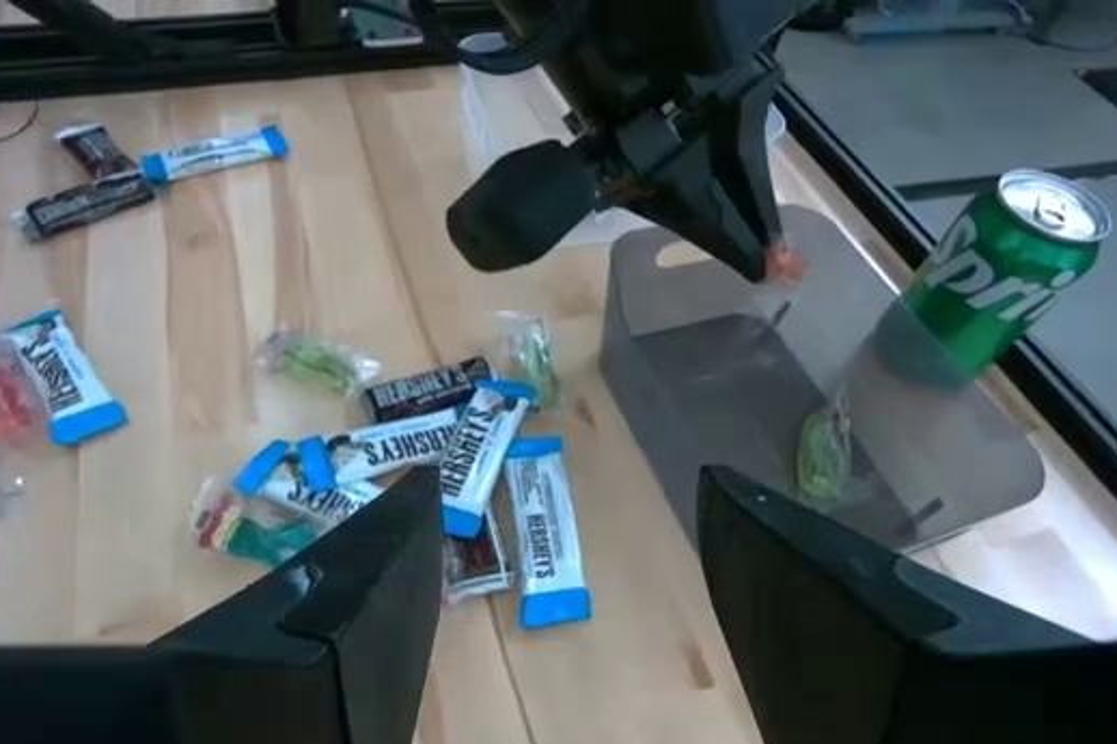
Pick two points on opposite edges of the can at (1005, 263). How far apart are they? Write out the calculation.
True size ≈ 6.4 cm
Edges: (959, 215), (1048, 307)
Size in the image = √((1048 − 959)² + (307 − 215)²) = 128 px
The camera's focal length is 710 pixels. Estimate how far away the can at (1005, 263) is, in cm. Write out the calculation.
Depth = focal length × true size / size in the image = 710 × 6.4 / 128 = 35.5 cm
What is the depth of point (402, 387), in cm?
38.2
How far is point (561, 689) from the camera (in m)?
0.304
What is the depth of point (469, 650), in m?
0.310
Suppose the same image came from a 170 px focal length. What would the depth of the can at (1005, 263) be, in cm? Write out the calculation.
Depth = focal length × true size / size in the image = 170 × 6.4 / 128 = 8.5 cm
